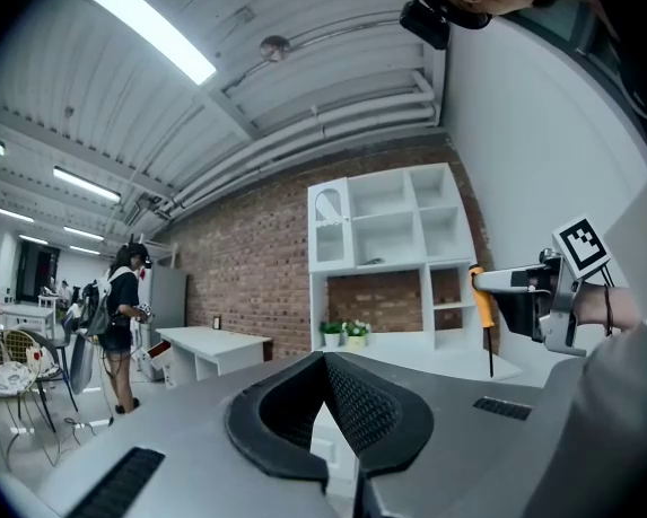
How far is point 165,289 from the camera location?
5.688ft

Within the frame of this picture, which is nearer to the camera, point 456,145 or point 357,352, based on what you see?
point 357,352

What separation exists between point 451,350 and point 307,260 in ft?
4.043

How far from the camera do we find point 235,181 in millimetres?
1880

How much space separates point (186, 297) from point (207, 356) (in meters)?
1.626

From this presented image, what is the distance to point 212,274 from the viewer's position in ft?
6.317

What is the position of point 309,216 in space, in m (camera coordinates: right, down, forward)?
(-0.095, -0.306, 1.196)

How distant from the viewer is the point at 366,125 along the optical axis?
4.225 ft

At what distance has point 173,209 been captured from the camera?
2272mm

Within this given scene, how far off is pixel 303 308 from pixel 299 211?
0.922 m

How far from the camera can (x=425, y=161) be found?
1312 millimetres

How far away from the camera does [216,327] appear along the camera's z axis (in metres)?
1.697

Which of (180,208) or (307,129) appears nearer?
(307,129)

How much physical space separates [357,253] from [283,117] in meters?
1.691

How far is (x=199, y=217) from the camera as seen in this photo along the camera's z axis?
2333 mm

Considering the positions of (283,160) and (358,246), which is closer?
(358,246)

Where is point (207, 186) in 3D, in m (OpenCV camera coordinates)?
(-1.531, -0.980, 1.929)

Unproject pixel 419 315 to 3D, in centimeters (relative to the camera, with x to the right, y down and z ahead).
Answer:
(69.2, 39.9, 110.0)

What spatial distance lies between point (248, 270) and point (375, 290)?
1275 mm

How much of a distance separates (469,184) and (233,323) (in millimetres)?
2636

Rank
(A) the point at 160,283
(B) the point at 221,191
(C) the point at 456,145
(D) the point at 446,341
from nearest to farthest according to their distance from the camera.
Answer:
1. (D) the point at 446,341
2. (C) the point at 456,145
3. (A) the point at 160,283
4. (B) the point at 221,191

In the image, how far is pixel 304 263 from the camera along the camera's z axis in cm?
150.6

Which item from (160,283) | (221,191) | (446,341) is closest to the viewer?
(446,341)
